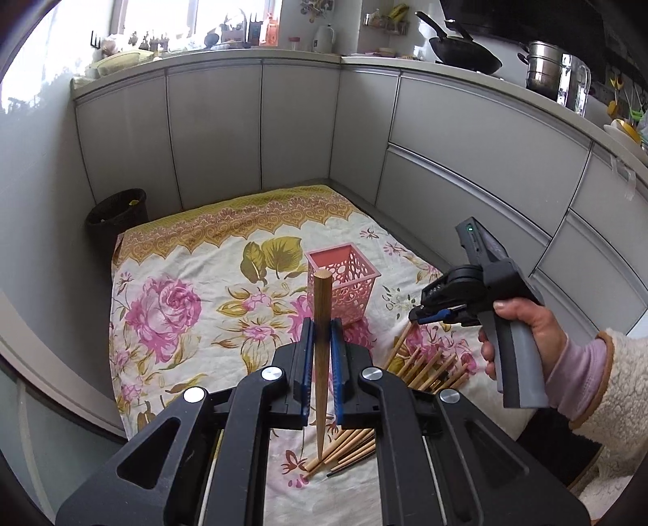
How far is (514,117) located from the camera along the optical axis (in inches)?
18.44

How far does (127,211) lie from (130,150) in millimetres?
321

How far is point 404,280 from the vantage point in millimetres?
464

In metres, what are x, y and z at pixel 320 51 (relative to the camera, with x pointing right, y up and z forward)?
(-0.022, 1.360, 1.163)

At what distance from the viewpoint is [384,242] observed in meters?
0.548

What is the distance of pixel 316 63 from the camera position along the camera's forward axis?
0.882 metres

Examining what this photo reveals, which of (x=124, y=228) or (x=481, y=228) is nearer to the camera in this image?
(x=481, y=228)

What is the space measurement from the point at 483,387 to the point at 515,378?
190 mm

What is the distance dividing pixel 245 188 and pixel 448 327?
3.520 feet

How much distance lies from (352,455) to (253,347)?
0.657 ft

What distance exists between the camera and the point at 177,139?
79.3 cm

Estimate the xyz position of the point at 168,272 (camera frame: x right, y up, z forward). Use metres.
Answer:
(-0.293, -0.015, 0.404)

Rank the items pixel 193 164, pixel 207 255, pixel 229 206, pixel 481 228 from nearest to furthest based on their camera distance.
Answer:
pixel 481 228 → pixel 207 255 → pixel 229 206 → pixel 193 164

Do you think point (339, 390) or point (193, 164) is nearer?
point (339, 390)

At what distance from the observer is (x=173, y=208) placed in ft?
3.162

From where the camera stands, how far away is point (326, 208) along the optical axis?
62.9 centimetres

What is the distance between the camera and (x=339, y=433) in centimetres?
25.1

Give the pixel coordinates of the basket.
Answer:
[342, 283]

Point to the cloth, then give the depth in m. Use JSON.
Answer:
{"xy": [195, 259], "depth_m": 0.446}
